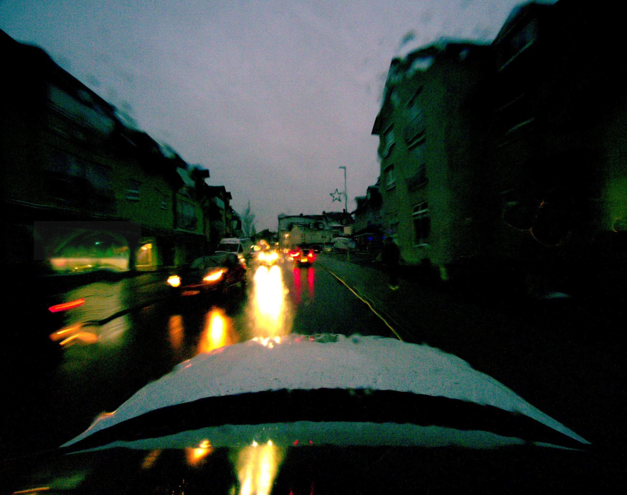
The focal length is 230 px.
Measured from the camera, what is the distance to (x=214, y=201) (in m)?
27.7

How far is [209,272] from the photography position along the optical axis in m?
7.45

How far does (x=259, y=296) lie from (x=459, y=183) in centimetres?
999

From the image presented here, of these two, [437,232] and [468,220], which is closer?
[468,220]

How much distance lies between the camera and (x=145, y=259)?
1779 cm

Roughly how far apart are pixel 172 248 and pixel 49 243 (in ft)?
31.8

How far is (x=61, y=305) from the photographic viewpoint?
2.77 metres

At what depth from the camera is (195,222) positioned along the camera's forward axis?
21511mm

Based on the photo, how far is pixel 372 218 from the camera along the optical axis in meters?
32.3

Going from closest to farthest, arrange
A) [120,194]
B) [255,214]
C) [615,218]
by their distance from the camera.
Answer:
[615,218], [120,194], [255,214]

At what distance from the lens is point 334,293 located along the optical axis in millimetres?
7783

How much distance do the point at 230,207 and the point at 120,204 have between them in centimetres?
2529

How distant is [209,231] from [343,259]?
52.1 feet

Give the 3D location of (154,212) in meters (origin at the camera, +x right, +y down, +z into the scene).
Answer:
(-10.98, -2.24, 15.81)

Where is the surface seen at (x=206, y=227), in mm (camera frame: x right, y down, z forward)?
(-12610, -2137, 26684)

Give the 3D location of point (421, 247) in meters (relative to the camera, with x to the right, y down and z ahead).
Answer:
(5.76, 0.09, 12.98)

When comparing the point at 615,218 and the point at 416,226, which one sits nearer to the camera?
the point at 615,218

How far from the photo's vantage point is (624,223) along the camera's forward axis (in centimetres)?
385

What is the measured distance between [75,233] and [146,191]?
18.5ft

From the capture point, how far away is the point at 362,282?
960cm

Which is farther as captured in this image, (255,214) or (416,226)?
(255,214)

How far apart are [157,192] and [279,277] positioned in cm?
1119

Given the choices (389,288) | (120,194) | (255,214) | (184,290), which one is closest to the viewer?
(184,290)
